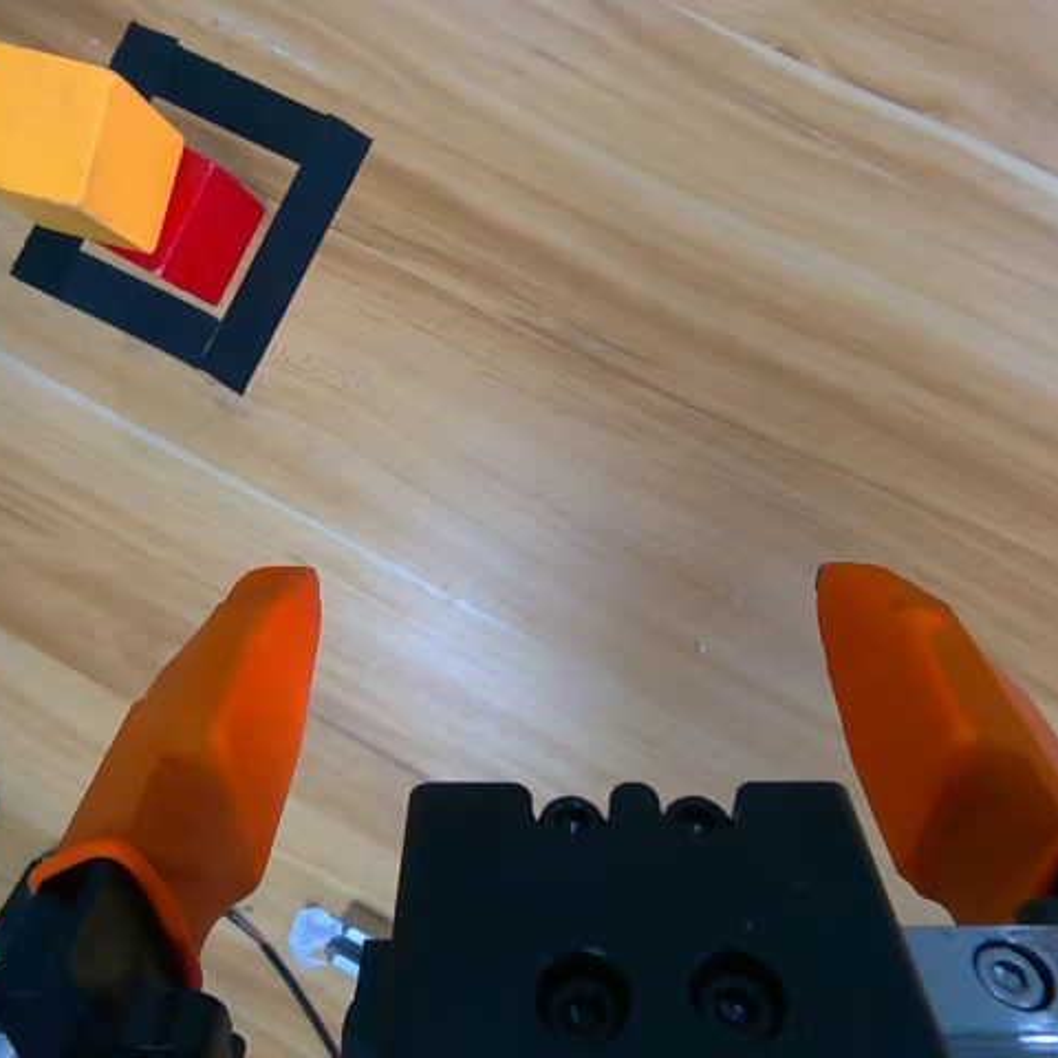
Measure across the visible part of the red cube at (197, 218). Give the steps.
True size ~ 4.0 cm
Endpoints: (161, 276), (227, 172)
Size in pixels = sqrt((227 - 161)**2 + (276 - 172)**2) = 123 px
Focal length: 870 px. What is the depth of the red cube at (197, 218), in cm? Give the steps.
Depth = focal length * true size / size in pixels = 870 * 4.0 / 123 = 28.3 cm
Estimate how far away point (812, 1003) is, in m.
0.063
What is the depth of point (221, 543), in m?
0.313
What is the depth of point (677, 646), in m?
0.299
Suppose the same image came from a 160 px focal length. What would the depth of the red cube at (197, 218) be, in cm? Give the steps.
Depth = focal length * true size / size in pixels = 160 * 4.0 / 123 = 5.2 cm
